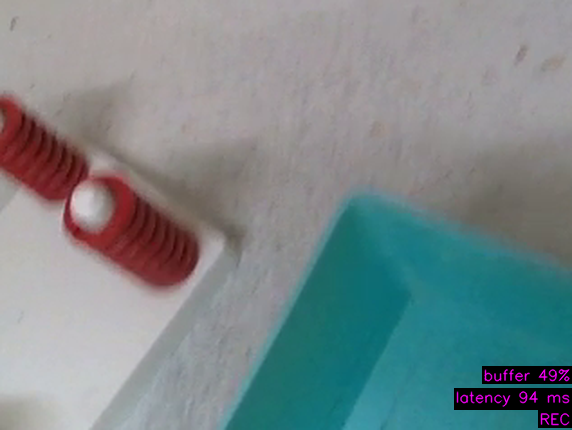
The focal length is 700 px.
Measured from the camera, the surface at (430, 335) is ten inches away.
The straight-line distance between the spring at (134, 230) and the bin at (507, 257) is five inches.
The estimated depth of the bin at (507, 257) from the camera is seven inches.
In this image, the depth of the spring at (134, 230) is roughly ten inches.
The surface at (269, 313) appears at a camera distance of eleven inches.
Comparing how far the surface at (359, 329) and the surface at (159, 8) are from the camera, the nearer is the surface at (359, 329).
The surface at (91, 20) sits sixteen inches from the camera.
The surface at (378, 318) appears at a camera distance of ten inches.
